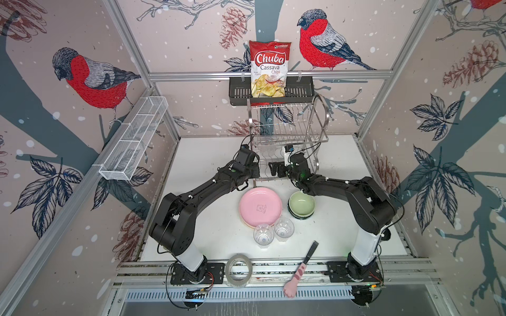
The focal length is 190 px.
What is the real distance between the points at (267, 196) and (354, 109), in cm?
73.2
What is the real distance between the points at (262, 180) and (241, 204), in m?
0.153
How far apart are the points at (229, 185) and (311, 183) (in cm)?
29.1
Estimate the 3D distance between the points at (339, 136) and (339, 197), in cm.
75.0
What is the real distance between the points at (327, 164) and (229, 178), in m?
0.685
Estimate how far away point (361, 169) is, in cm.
106.8
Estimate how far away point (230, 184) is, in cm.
60.8
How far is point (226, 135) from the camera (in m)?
1.271
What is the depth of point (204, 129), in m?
1.249
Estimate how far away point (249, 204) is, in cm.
92.0
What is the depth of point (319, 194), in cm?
68.2
